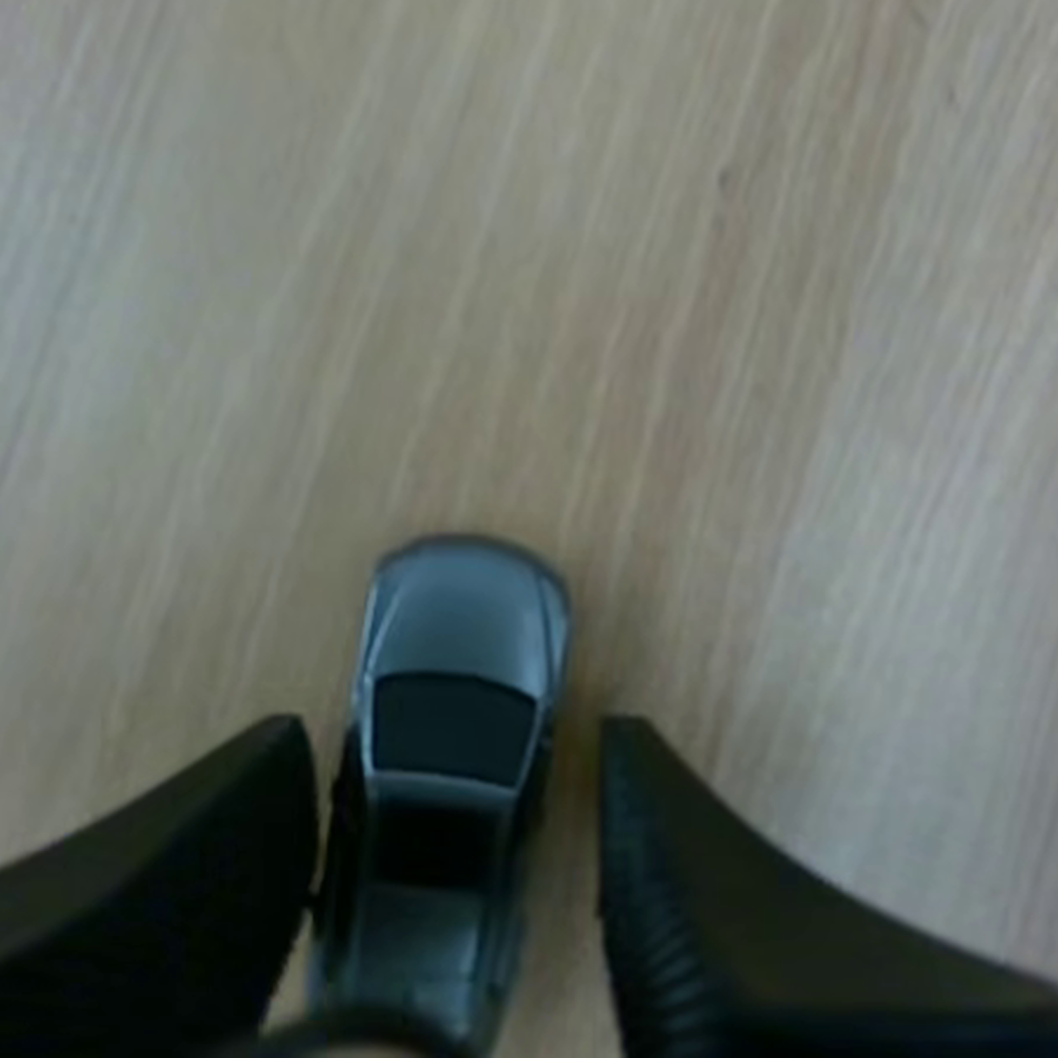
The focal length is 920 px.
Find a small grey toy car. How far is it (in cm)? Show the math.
Pixel: (438, 805)
Edges: (337, 775), (536, 809)
Span in pixels = √((536 - 337)² + (809 - 775)²) = 202 px
Physical span ≈ 2.5 cm
Depth = focal length × physical span / span in pixels = 920 × 2.5 / 202 = 11.4 cm
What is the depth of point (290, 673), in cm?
12.9
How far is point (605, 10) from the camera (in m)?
0.132
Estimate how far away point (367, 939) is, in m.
0.105
